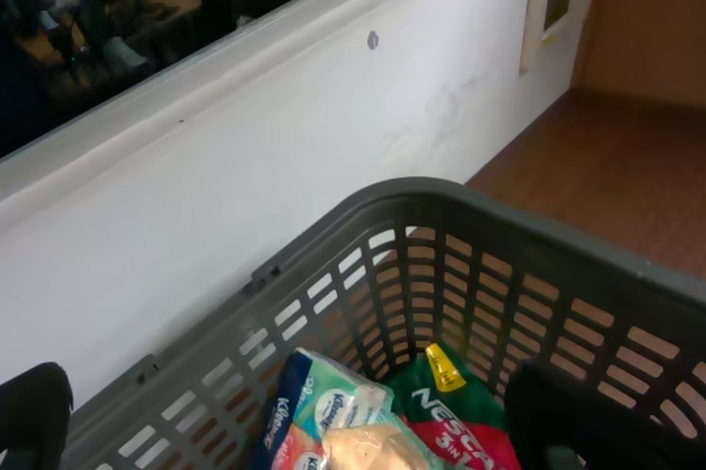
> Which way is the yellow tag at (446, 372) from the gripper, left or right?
Right
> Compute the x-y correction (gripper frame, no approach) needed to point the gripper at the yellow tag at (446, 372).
0.156 m right; 0.257 m down
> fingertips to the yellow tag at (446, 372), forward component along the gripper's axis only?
~0.270 m
